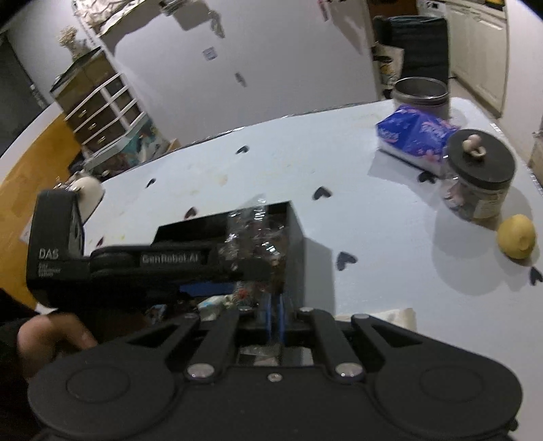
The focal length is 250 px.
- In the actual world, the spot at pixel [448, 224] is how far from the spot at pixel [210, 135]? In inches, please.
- 49.0 inches
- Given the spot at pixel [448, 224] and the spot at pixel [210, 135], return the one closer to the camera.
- the spot at pixel [448, 224]
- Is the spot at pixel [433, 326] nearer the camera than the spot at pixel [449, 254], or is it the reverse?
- the spot at pixel [433, 326]
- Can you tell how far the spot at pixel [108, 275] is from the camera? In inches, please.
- 4.8 inches
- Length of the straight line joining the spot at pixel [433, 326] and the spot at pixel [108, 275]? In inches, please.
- 11.0 inches
